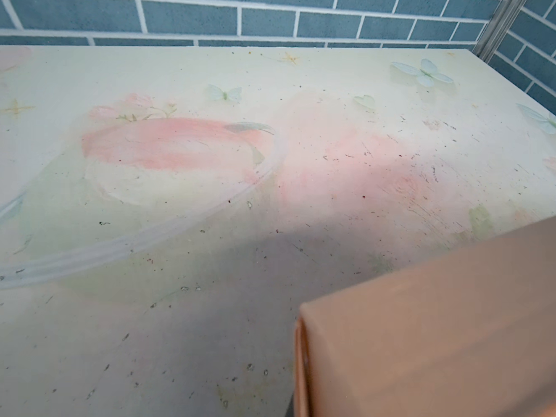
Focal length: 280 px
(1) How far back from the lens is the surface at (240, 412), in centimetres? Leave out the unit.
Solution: 17
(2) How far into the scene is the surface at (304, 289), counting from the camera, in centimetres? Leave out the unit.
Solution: 22
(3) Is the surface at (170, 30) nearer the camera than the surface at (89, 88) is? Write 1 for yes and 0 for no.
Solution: 0
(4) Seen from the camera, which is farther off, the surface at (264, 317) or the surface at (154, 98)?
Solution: surface at (154, 98)
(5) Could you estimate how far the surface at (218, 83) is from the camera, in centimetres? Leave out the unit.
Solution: 37
